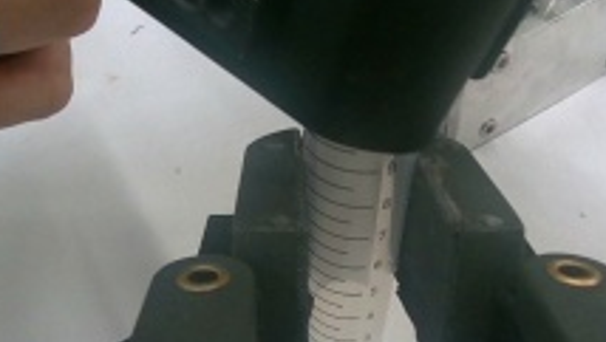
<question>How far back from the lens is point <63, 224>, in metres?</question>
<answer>Roughly 0.235 m.</answer>
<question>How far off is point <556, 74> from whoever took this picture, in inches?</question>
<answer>It's roughly 9.4 in from the lens.</answer>
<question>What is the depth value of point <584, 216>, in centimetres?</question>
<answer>21.2 cm or so.</answer>
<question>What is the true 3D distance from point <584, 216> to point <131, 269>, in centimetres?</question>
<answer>Just about 15.9 cm.</answer>
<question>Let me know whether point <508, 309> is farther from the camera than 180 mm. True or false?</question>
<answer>False.</answer>
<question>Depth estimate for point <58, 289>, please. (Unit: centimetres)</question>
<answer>It's roughly 21.4 cm from the lens.</answer>
